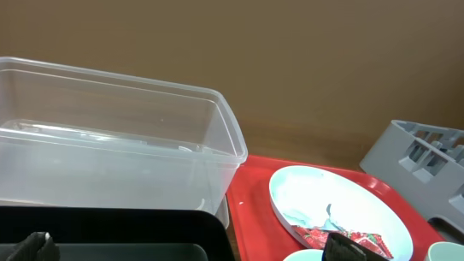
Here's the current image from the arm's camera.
Should you shift left or right to be lined up with the small red snack wrapper?
Answer: right
Relative to the gripper's current aim, how far over and up or down is the black tray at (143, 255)?
Answer: 0.046 metres left and 0.143 metres down
how far till the fingertips are even with the black tray
Answer: 0.129 metres
